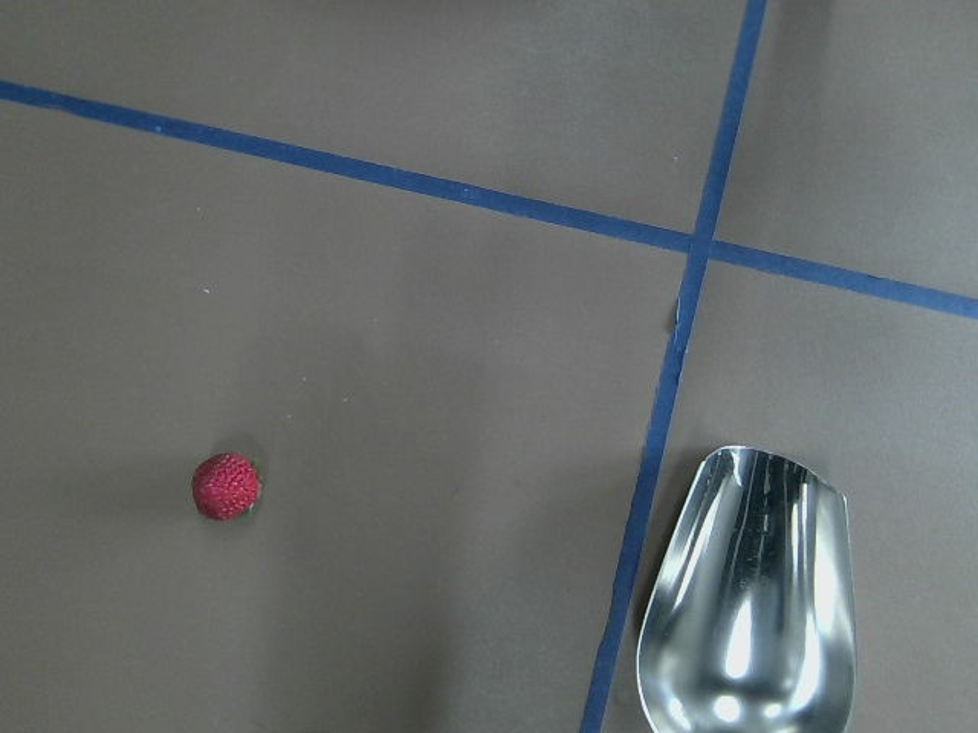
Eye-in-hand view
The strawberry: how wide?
3.0 centimeters
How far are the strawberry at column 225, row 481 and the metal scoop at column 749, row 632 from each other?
25.7 centimeters
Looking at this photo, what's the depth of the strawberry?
33.4 centimeters
